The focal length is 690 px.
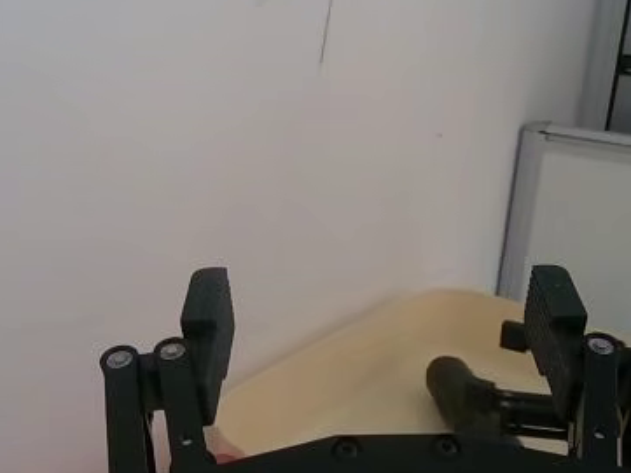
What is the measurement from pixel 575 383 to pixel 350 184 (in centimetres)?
47.1

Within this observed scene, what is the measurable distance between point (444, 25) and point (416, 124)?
0.334 ft

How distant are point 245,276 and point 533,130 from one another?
53.1 centimetres

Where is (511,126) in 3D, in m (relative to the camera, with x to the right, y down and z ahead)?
(0.256, -0.144, 0.883)

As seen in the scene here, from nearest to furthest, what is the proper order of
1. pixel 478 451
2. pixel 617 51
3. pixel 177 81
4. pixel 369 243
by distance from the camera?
pixel 478 451, pixel 177 81, pixel 369 243, pixel 617 51

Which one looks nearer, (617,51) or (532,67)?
(532,67)

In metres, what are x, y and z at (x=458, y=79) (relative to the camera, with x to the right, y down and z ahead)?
(0.154, -0.168, 0.727)

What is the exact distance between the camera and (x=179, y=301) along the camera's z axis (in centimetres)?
47.3

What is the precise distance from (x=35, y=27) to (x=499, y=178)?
0.67 metres

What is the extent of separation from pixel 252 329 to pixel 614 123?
0.81 meters

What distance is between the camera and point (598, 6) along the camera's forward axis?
104.4 cm

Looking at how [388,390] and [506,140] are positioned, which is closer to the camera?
[388,390]

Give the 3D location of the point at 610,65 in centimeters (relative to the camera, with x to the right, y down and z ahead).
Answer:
(46.8, -27.2, 105.9)

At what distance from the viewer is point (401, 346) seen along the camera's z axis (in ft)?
2.31

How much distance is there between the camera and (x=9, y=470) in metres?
0.39

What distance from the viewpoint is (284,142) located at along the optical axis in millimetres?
522

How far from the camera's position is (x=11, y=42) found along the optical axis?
1.087 feet

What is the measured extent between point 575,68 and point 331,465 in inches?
41.44

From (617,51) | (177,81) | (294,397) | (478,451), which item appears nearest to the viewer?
(478,451)

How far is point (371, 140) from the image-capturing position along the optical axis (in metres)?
0.62

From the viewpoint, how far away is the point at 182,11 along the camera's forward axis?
409 millimetres

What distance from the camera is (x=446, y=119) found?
2.391 ft

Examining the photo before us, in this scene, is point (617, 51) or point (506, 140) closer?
point (506, 140)
